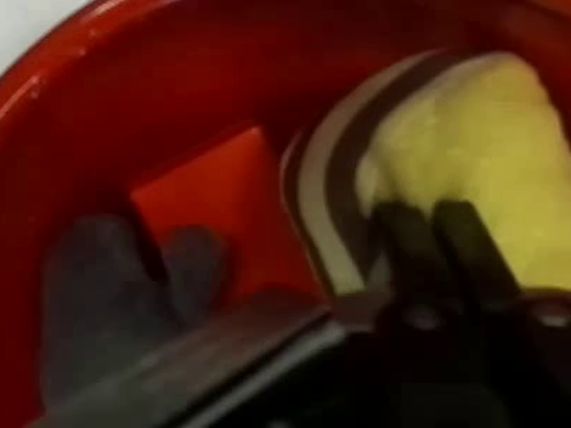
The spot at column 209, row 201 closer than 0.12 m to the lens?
nope

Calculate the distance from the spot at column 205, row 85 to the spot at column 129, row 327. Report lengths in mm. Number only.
45

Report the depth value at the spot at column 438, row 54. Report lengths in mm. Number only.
186

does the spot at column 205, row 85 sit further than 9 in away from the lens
nope

